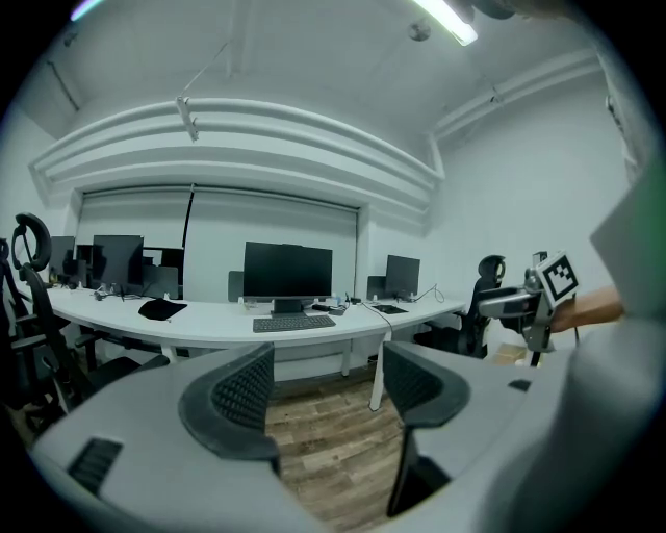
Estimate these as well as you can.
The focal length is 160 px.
Q: For the keyboard at (293, 324) and point (464, 205), which is farther from the camera?
A: Point (464, 205)
Q: Depth-wise, point (304, 326) or point (471, 225): which comes first?
A: Point (304, 326)
Q: What's the distance from my viewpoint to point (299, 185)?
A: 136 cm
Q: Distance of the keyboard at (293, 324) relative to point (266, 233)?
A: 102 cm
Q: Which is closest to the camera between point (266, 233) and point (263, 314)?
A: Point (263, 314)
